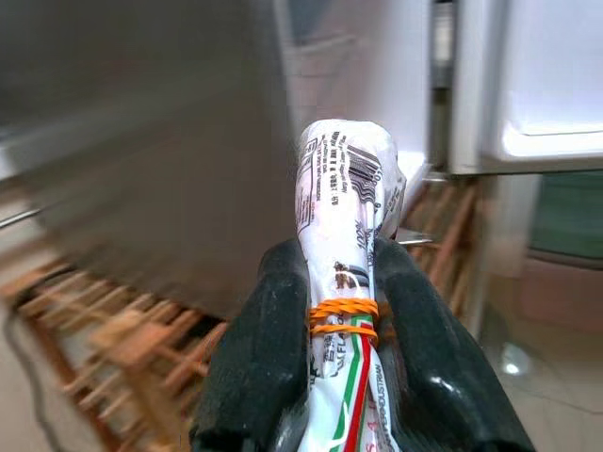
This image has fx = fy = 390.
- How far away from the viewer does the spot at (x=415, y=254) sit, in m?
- Approximately 0.468 m.
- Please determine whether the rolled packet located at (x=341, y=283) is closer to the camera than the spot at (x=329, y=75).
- yes
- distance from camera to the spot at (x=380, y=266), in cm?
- 7.9 cm or so.
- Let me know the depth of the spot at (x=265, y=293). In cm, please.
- 7.0 cm, roughly.
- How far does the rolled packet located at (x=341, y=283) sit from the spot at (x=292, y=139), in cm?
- 19.6 cm or so.
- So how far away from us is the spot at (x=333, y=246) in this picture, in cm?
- I'd estimate 8.2 cm.
